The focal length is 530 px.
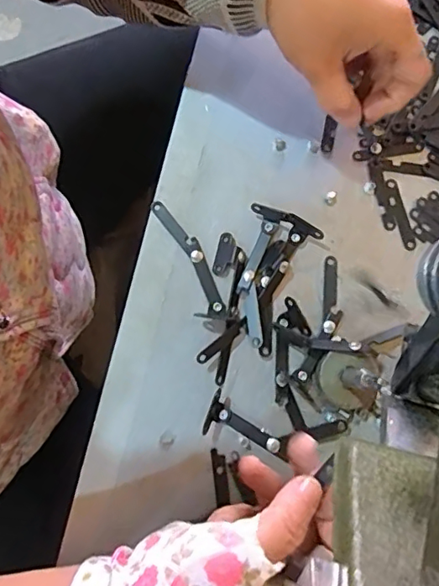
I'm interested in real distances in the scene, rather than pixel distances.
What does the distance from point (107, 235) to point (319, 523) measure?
1.496 ft

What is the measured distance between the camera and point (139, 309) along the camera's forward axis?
0.35 metres

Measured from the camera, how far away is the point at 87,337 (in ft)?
2.08

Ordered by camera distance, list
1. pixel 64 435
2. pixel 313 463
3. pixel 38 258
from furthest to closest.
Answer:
pixel 64 435 → pixel 38 258 → pixel 313 463

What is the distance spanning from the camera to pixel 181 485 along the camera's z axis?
344 mm

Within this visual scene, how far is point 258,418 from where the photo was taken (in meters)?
0.35

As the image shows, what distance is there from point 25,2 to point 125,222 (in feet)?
2.64

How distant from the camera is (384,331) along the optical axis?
0.35 metres

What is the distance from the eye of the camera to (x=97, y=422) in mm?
344

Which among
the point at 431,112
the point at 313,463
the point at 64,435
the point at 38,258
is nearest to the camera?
the point at 313,463

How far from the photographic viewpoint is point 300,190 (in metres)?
0.37

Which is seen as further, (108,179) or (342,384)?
(108,179)

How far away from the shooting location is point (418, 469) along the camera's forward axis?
0.18 m

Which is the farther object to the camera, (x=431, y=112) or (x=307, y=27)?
(x=431, y=112)

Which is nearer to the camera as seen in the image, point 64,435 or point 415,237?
point 415,237

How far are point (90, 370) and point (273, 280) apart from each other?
1.122ft

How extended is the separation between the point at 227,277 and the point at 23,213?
0.451ft

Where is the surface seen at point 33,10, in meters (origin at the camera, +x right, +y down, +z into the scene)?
(-0.412, -0.627, 1.136)

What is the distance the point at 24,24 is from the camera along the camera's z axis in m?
1.16

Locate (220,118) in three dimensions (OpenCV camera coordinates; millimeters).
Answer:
(1, -126, 374)

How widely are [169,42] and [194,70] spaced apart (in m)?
0.20

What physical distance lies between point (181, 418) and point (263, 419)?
0.05m

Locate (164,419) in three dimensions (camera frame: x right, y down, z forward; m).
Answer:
(-0.035, 0.081, 0.346)
